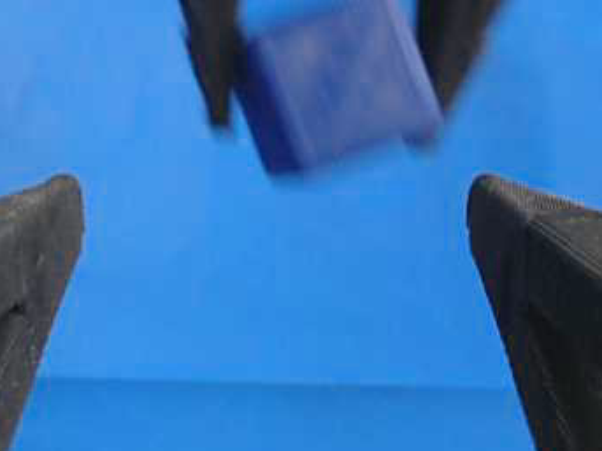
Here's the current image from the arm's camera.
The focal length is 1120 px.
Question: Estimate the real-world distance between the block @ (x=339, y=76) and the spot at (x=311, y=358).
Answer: about 26.8 cm

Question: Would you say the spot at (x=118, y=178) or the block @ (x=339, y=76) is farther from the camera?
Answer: the spot at (x=118, y=178)

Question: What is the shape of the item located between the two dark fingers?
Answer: It has a box-like shape with flat faces.

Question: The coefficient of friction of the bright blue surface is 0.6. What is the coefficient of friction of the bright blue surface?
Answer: The coefficient of friction of the bright blue surface is 0.6.

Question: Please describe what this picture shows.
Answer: A blurred dark blue block is held between two dark fingers above a bright blue surface, with black textured gripper parts at the left and right edges.

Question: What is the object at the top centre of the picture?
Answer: It is a dark blue block.

